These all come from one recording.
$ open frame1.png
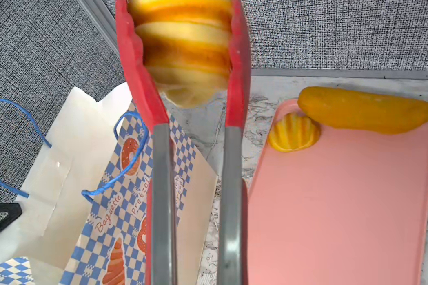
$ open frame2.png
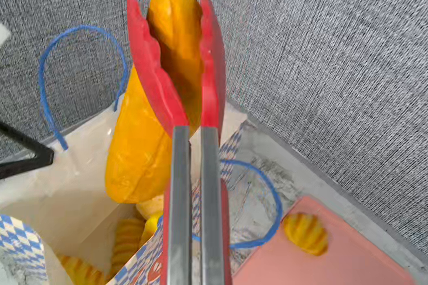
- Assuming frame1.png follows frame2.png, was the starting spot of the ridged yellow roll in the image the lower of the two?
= yes
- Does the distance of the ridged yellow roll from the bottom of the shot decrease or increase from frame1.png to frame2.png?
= decrease
